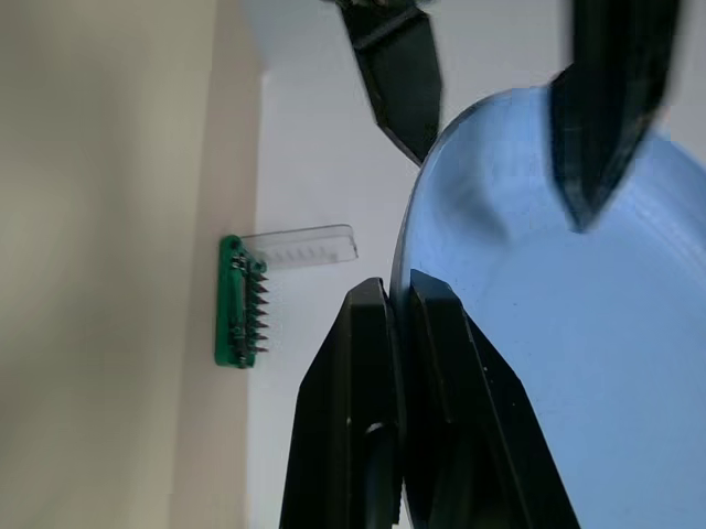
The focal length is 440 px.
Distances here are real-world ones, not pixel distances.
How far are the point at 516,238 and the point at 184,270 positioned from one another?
34.8cm

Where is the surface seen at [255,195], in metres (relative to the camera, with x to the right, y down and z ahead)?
(-0.139, -0.105, 0.652)

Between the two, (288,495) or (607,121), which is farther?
(607,121)

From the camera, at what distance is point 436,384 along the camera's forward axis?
0.063m

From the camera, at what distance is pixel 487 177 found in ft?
0.432

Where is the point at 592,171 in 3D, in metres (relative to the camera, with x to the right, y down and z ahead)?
(0.059, -0.023, 0.104)

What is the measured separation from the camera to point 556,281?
0.451 ft

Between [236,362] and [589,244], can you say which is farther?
[236,362]

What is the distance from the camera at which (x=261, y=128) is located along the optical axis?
2.282 ft

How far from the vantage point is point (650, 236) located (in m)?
0.167

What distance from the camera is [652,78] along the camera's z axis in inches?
3.54

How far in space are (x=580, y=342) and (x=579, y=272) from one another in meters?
0.026

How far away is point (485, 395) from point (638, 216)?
0.474 ft

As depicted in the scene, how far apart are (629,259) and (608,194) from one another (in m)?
0.066

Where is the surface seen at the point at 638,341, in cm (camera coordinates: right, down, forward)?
(9.6, 2.5, 14.2)

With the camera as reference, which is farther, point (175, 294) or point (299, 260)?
point (299, 260)

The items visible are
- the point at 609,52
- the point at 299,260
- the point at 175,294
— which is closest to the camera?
the point at 609,52

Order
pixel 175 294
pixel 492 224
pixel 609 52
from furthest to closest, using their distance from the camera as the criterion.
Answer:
1. pixel 175 294
2. pixel 492 224
3. pixel 609 52

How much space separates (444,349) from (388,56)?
0.340 ft

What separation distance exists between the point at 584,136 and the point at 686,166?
0.311 feet

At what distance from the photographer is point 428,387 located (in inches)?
2.53

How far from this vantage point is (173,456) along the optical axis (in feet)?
1.202

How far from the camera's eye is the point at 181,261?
1.344 feet
